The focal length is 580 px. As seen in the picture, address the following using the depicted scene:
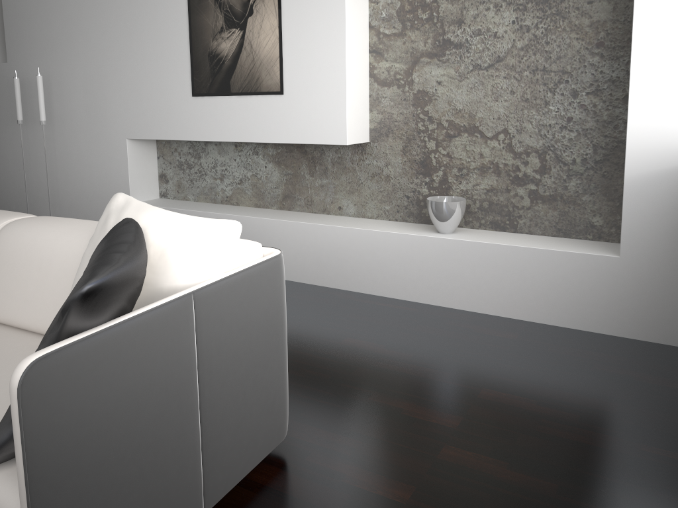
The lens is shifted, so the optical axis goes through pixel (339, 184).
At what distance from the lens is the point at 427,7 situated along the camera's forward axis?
331 cm

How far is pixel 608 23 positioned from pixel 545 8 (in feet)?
1.03

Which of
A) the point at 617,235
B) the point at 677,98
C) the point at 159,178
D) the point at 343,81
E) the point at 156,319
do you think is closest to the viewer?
the point at 156,319

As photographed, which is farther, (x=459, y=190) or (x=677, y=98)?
(x=459, y=190)

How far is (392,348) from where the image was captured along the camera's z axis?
2.66 metres

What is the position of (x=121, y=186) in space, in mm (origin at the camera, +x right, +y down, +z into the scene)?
(-1633, 21, 4377)

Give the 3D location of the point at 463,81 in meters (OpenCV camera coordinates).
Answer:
(0.70, -0.57, 3.26)

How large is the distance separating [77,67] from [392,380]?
349 centimetres

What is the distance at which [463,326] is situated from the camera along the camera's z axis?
2910 millimetres

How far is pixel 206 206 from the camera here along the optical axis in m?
4.21

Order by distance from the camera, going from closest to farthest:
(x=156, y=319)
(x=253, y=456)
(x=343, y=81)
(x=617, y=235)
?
(x=156, y=319) < (x=253, y=456) < (x=617, y=235) < (x=343, y=81)

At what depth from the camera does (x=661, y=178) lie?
8.49ft

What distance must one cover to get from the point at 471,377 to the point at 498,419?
321 millimetres

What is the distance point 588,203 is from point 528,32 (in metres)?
0.94

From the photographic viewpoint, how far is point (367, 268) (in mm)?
3400

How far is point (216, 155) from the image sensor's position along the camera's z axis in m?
4.24

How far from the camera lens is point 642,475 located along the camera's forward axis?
1742 mm

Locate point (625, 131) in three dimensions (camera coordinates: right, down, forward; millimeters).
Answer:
(1419, -262, 2889)

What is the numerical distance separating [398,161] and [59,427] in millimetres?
2639

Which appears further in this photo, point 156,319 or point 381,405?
point 381,405

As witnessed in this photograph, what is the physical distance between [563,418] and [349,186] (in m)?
1.98

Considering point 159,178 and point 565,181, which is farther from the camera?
point 159,178

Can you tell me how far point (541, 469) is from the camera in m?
1.78
